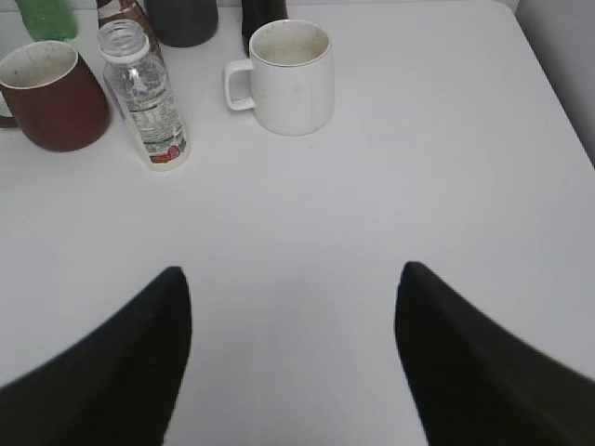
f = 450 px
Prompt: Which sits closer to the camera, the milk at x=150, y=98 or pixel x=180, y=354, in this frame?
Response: pixel x=180, y=354

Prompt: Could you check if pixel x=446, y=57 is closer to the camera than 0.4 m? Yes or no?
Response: no

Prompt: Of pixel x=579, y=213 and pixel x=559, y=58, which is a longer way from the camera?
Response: pixel x=559, y=58

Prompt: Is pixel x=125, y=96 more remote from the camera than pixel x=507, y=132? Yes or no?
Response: no

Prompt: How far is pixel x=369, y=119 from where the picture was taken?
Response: ~0.493 m

